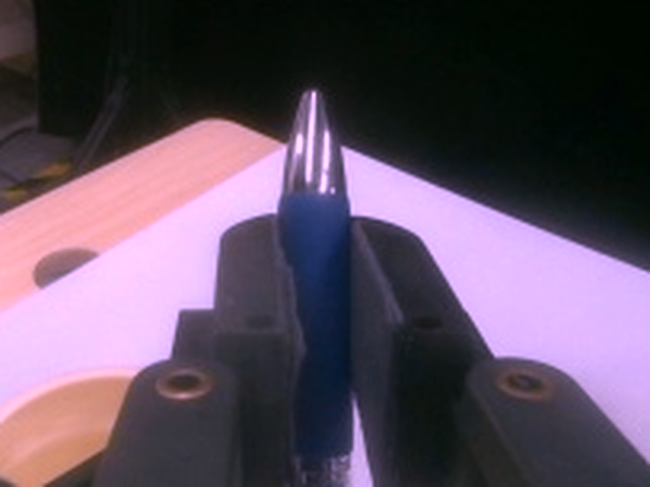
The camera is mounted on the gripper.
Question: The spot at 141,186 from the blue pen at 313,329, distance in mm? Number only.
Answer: 467

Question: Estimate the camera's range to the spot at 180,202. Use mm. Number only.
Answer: 526

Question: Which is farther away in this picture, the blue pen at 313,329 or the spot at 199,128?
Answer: spot at 199,128

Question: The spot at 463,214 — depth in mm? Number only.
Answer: 532

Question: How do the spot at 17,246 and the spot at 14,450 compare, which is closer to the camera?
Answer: spot at 14,450

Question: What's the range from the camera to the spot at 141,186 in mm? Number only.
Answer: 535

